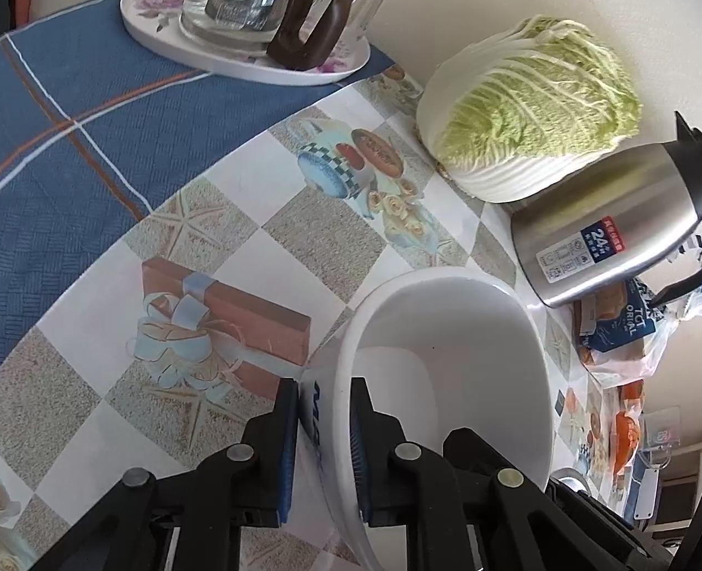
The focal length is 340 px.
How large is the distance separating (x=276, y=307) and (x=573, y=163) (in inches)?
10.06

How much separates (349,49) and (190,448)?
1.242ft

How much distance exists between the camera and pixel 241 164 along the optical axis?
18.8cm

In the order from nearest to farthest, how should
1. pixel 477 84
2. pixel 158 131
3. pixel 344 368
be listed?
1. pixel 344 368
2. pixel 158 131
3. pixel 477 84

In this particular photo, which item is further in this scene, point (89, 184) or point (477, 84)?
point (477, 84)

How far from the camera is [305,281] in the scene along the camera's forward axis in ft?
0.603

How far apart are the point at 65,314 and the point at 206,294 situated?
0.234ft

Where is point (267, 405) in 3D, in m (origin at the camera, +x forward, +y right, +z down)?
(0.150, -0.039, 0.057)

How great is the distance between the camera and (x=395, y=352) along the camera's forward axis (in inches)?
6.38

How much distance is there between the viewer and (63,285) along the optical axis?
114 millimetres

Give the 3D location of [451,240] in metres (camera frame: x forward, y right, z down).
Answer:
(0.269, 0.083, -0.037)

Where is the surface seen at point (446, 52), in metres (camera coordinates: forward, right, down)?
(0.328, 0.123, -0.281)

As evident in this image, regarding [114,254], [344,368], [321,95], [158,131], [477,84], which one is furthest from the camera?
[321,95]

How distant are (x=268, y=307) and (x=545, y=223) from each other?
0.955 ft

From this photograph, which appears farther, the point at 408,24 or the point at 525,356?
the point at 408,24

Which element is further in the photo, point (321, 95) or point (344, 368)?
point (321, 95)

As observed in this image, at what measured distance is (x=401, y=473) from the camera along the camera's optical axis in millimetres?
72

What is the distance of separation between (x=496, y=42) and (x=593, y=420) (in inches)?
17.11

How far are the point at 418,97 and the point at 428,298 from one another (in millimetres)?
314

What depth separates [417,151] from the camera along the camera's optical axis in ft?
0.968

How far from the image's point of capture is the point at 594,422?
33.4cm

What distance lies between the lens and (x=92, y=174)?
5.38 inches

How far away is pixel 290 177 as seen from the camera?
204 mm
